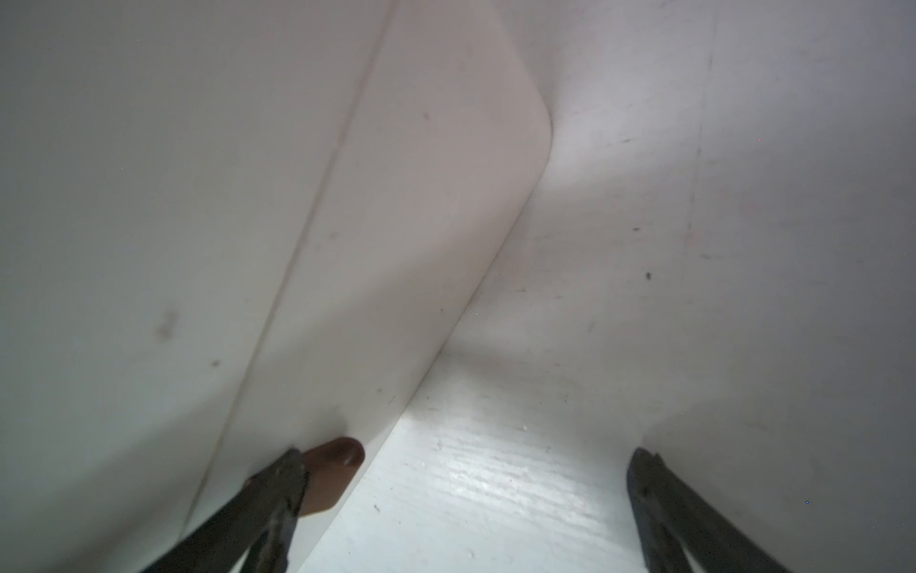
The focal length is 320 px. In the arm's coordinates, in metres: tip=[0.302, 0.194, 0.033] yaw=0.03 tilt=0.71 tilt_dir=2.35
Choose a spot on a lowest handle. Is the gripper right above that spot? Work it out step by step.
Lowest handle: pixel (337, 471)
Where the gripper would land: (497, 436)
Offset right in the picture ≈ -0.037 m
Offset up in the picture ≈ -0.005 m
Picture right, in the arm's axes = (cos(yaw), sin(yaw)) = (cos(0.03), sin(0.03)) = (1.000, 0.030)
Picture up, in the arm's axes = (-sin(yaw), cos(yaw)) = (-0.030, 1.000)
Move = offset right · picture right + offset up · picture up = -0.037 · (1.000, 0.030) + (-0.005) · (-0.030, 1.000) = (-0.037, -0.006) m
New position = tip + move = (0.302, 0.194) + (-0.037, -0.006) = (0.265, 0.188) m
Distance to move = √((-0.037)² + (-0.006)²) = 0.037 m
Lined up (within 0.02 m)? 0.037 ≥ 0.02, so no
